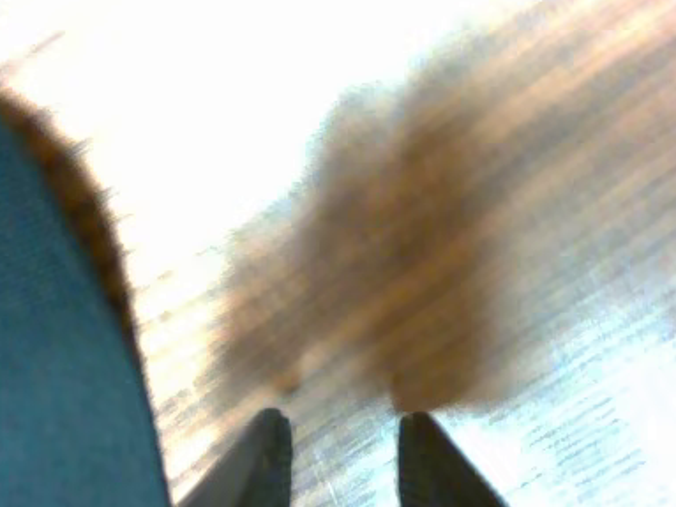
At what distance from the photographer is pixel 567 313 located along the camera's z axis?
9.7cm

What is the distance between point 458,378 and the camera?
10.2cm

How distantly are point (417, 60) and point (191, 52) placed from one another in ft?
0.121

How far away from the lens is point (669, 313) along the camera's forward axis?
0.095 metres

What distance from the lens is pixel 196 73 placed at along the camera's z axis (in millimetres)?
94

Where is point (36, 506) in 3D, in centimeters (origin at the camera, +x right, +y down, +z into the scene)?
(-5.6, 4.7, 10.7)

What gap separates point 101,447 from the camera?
104 mm

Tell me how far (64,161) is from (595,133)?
0.090m

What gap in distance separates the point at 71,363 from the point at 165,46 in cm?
5.6

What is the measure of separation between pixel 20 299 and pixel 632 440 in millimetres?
109

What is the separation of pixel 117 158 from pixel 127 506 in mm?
64

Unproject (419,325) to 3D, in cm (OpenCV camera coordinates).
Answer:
(1.4, 1.3, 10.1)

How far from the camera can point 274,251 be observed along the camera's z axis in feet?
0.329

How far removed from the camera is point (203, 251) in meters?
0.102

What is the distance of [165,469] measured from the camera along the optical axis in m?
0.111

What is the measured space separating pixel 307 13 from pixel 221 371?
0.213 feet

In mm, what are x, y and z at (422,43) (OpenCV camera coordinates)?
(13, -33, 89)

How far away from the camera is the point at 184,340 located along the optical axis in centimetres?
10.6
